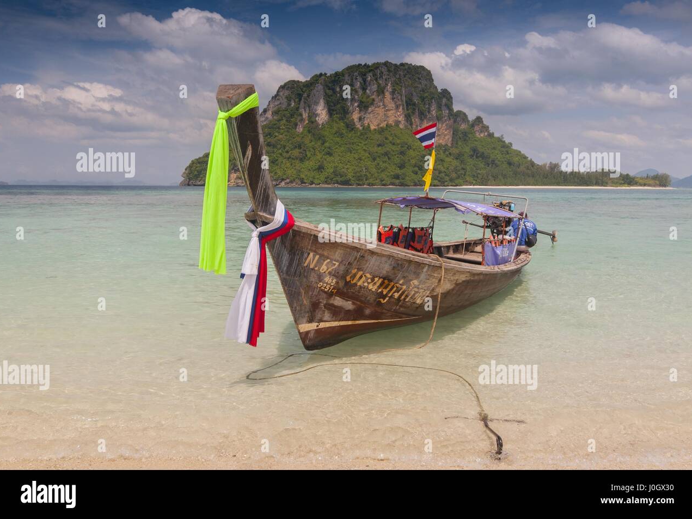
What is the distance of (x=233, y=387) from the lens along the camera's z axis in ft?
18.0

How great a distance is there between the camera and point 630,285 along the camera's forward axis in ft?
36.3

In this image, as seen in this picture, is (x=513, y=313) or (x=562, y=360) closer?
(x=562, y=360)

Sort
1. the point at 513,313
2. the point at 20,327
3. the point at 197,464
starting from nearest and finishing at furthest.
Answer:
the point at 197,464 < the point at 20,327 < the point at 513,313

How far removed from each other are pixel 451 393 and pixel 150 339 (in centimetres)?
457

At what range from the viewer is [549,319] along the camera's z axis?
8.50 meters

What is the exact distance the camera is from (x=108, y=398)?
16.9 ft

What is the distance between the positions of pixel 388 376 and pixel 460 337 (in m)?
2.08

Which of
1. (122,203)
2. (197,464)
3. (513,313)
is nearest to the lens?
(197,464)

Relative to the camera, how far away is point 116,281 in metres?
10.8

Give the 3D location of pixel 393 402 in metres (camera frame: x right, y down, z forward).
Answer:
(0.53, 1.60, 5.16)

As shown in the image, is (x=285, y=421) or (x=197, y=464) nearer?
(x=197, y=464)

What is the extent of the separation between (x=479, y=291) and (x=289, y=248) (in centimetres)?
400

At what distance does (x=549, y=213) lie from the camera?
121 feet

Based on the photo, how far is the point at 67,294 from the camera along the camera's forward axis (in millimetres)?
9486

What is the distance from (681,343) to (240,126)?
7.25 metres

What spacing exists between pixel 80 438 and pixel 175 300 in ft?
16.7

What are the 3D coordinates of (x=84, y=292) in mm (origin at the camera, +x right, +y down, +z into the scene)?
(-5481, 686, 9735)

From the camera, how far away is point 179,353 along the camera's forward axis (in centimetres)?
659

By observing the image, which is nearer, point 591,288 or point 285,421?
point 285,421

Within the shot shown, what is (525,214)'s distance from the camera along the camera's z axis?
1038 cm

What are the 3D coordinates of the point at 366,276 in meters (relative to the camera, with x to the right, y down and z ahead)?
(0.27, 0.23, 6.00)

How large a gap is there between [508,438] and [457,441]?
513mm
